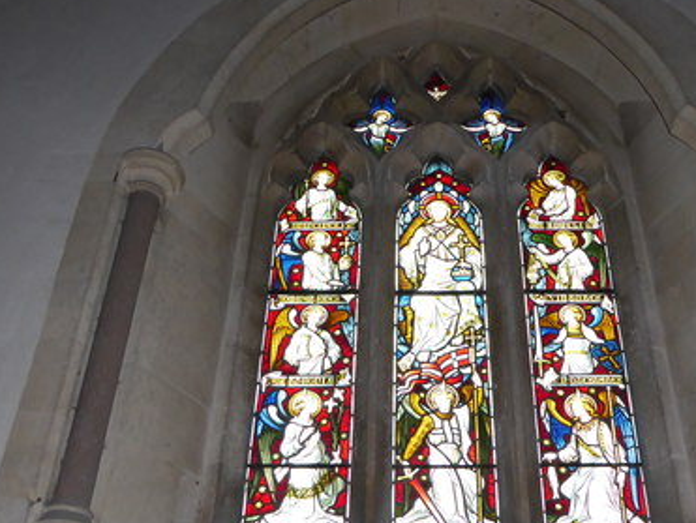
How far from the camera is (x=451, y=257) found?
13.2ft

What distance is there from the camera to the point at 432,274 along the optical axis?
13.0ft

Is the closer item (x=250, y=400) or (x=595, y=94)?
(x=250, y=400)

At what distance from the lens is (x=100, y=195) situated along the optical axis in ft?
12.0

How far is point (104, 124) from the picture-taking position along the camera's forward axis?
396cm

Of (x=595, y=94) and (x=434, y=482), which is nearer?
(x=434, y=482)

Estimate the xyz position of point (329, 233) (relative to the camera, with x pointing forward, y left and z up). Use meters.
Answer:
(4.20, 0.08, 0.11)

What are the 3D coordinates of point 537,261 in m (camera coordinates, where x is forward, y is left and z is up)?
(4.01, -0.76, 0.00)

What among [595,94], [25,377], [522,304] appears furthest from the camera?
[595,94]

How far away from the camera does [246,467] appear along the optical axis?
3417mm

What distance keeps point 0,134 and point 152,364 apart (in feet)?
4.17

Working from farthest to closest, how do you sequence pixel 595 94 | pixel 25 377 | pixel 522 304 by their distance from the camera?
1. pixel 595 94
2. pixel 522 304
3. pixel 25 377

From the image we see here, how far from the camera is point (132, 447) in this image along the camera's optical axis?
3105 mm

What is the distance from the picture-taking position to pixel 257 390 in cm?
366

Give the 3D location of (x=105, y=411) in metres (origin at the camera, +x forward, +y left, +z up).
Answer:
(2.97, 0.71, -0.44)

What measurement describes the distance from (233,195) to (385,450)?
1.33 metres

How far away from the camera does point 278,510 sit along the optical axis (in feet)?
10.8

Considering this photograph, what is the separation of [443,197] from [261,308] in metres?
0.97

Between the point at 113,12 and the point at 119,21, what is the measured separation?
82 mm

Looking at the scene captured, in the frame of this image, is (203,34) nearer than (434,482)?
No

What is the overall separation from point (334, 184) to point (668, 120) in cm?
143

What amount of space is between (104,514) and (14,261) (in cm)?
104

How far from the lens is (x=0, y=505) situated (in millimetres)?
2765
